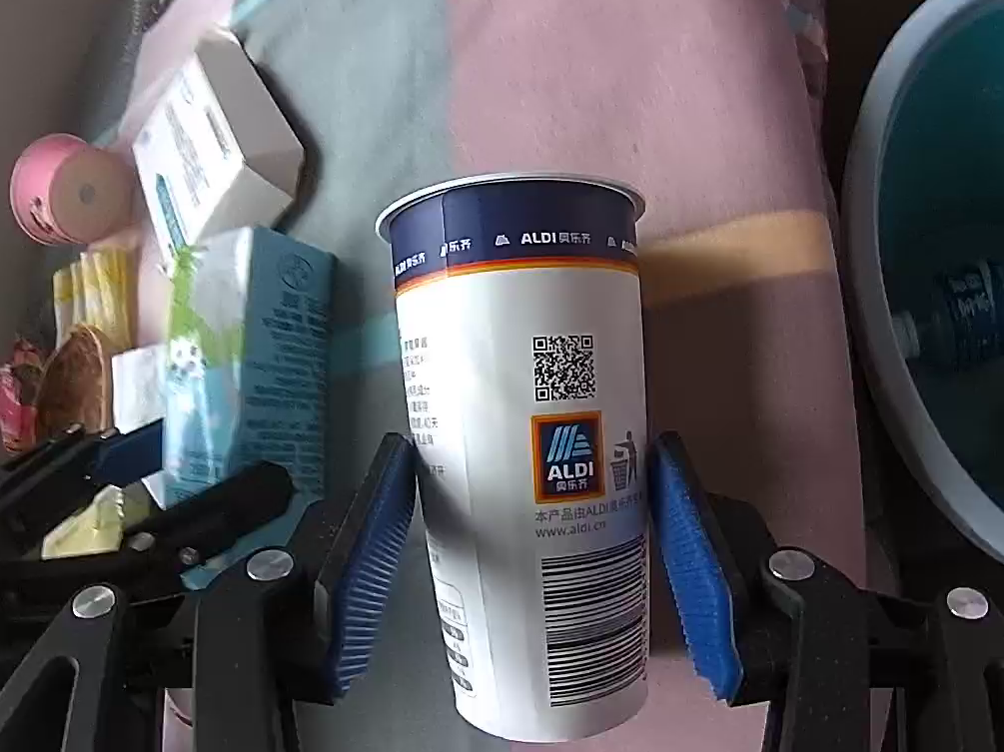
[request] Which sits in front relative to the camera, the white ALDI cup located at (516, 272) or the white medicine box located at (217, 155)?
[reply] white ALDI cup
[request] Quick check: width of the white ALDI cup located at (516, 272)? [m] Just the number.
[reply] 0.042
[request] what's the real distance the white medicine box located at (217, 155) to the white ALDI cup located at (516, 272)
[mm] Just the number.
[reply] 172
